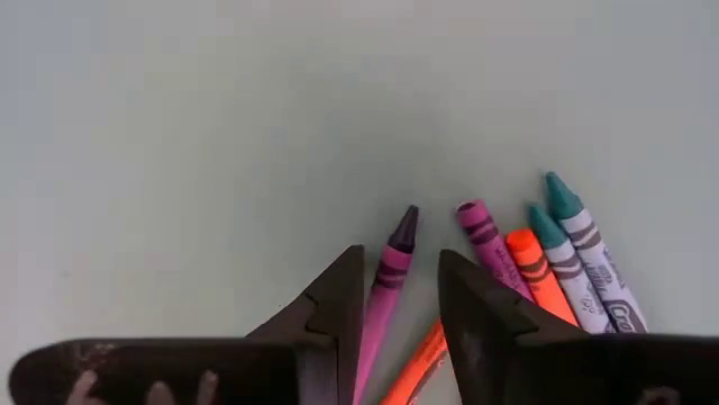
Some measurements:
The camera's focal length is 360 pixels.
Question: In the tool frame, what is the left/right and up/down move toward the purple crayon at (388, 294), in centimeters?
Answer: 0.4 cm to the left and 0.7 cm down

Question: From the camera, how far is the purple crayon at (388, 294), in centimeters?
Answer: 10.7 cm

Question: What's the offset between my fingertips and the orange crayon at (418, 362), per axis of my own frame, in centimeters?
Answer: 0.6 cm to the right, 3.0 cm down and 0.8 cm back

